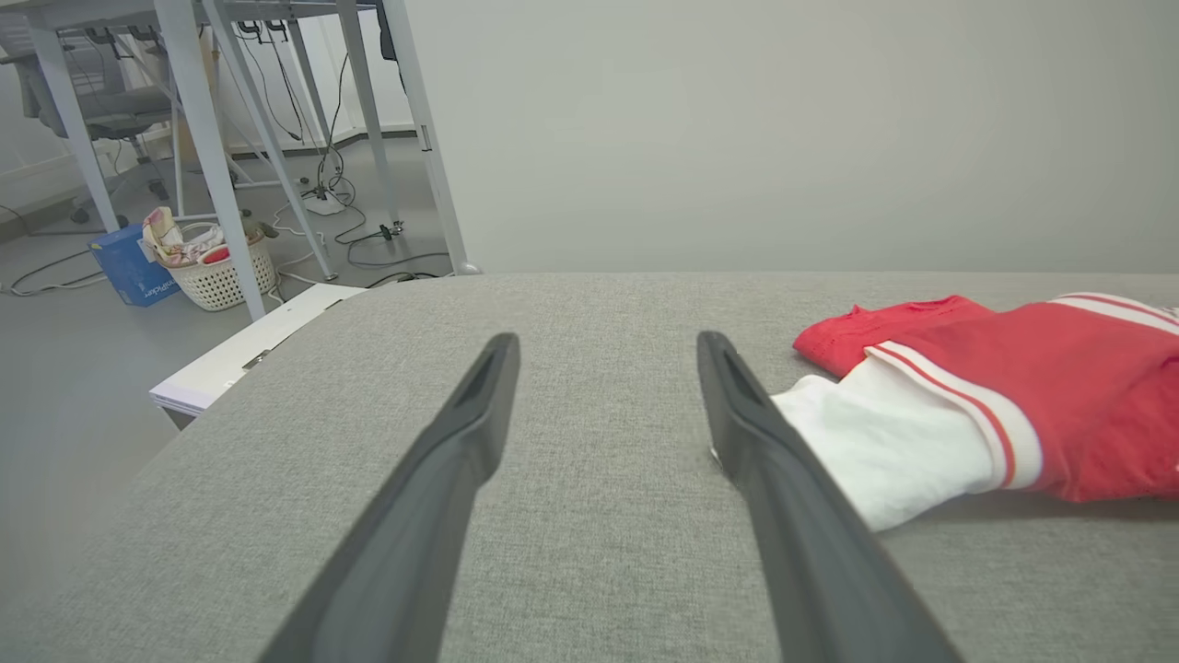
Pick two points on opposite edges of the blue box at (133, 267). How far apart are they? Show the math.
True size ≈ 21.0 cm
Opposite edges: (113, 232), (154, 303)
Size in the image = √((154 − 113)² + (303 − 232)²) = 82 px
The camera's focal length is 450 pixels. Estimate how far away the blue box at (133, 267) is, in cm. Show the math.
Depth = focal length × true size ÷ size in the image = 450 × 21.0 ÷ 82 = 115.2 cm
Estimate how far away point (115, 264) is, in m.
1.150
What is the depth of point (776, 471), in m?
0.070
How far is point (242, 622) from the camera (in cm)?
18.2
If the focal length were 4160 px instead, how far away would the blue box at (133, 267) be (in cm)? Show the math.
Depth = focal length × true size ÷ size in the image = 4160 × 21.0 ÷ 82 = 1065.4 cm
